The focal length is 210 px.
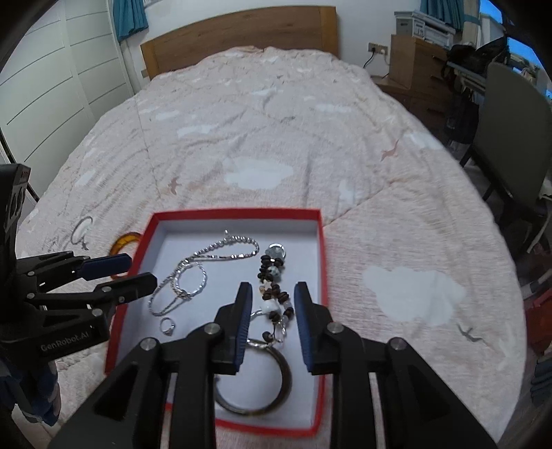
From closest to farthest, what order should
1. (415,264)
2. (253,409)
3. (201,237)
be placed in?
(253,409) < (415,264) < (201,237)

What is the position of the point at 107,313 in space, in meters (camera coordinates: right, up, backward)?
(-0.101, -0.050, -0.093)

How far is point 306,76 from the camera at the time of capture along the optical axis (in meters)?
0.693

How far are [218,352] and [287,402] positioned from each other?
12.2 centimetres

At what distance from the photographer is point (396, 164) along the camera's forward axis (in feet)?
0.940

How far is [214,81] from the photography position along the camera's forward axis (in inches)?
31.22

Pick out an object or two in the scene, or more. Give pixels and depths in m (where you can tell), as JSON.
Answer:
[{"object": "beaded strand", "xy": [273, 276]}, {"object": "wooden headboard", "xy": [238, 38]}, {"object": "thin silver hoop", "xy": [83, 228]}, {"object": "red-walled box", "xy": [235, 213], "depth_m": 0.223}, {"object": "wooden cabinet", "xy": [414, 62]}, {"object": "grey chair", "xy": [511, 145]}]

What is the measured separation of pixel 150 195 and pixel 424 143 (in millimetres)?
509

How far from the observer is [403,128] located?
34.0cm

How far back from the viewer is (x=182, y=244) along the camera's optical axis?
24.4 cm

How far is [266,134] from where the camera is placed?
1.293ft

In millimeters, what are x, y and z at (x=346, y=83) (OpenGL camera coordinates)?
(269, 545, -597)

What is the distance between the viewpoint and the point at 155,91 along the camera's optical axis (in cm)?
89.8

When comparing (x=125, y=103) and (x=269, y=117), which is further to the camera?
(x=125, y=103)

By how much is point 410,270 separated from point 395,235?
0.156 ft

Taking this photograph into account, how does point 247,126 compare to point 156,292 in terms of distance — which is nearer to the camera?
point 156,292

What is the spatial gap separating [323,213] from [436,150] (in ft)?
0.940

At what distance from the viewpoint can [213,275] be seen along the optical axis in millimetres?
218
